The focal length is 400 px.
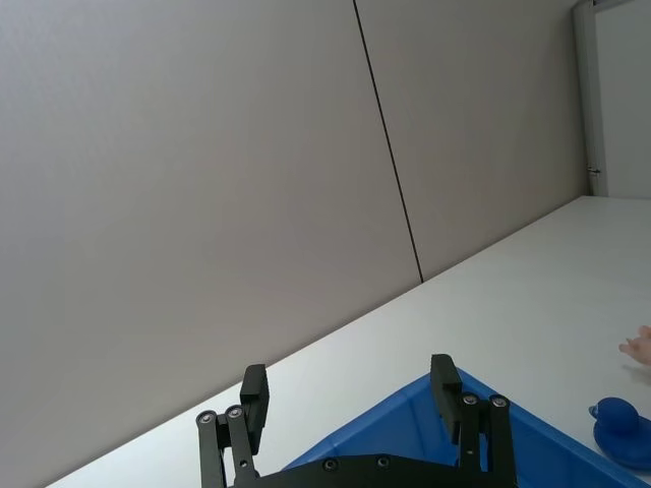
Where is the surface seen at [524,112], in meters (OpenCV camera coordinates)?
(0.345, -0.220, 0.696)

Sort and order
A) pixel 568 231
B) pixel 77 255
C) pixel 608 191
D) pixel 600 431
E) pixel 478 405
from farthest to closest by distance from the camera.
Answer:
pixel 608 191
pixel 568 231
pixel 77 255
pixel 600 431
pixel 478 405

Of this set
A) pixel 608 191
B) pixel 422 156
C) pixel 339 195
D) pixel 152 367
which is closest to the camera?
pixel 152 367

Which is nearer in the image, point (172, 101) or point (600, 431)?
point (600, 431)

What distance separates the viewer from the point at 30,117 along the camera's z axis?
395 mm

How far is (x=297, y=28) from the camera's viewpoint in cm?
50.3

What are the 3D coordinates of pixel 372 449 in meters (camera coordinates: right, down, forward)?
(0.035, 0.164, 0.309)

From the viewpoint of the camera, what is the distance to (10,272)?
15.93 inches

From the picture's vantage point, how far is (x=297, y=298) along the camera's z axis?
1.830ft

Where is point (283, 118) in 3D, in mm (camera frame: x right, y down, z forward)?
(-56, -153, 512)

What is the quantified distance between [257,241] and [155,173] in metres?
0.147

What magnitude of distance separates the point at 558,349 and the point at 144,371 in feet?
1.550

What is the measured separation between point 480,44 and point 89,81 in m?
0.557

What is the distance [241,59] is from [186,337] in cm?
34.5

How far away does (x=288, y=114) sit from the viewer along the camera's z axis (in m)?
0.514

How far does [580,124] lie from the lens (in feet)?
2.505

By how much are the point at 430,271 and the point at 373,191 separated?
0.176 meters

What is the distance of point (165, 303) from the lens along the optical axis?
0.479 meters

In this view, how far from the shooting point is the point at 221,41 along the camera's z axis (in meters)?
0.465

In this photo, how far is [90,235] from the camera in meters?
0.433

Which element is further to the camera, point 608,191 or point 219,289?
point 608,191

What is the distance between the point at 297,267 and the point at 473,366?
25.1 centimetres

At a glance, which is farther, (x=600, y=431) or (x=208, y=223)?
(x=208, y=223)
